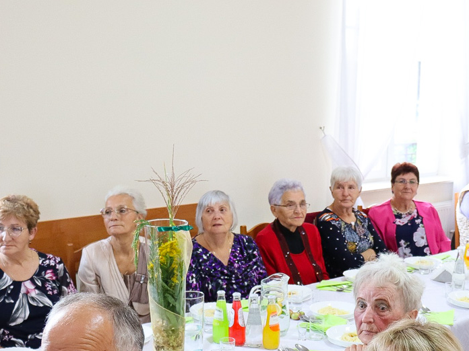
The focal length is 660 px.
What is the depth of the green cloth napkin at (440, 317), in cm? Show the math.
Opposite edges: (423, 314), (454, 311)
True span ≈ 14.0 cm
Apparent span = √((454 - 423)² + (314 - 311)²) = 31 px
Depth = focal length · true span / apparent span = 660 · 14.0 / 31 = 298.1 cm
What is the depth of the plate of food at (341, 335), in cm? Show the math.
Opposite edges: (326, 335), (358, 336)
True span ≈ 12.8 cm
Apparent span = √((358 - 326)² + (336 - 335)²) = 32 px
Depth = focal length · true span / apparent span = 660 · 12.8 / 32 = 264.0 cm
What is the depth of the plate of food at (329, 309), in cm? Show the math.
Opposite edges: (307, 308), (353, 312)
True span ≈ 21.0 cm
Apparent span = √((353 - 307)² + (312 - 308)²) = 46 px
Depth = focal length · true span / apparent span = 660 · 21.0 / 46 = 301.3 cm
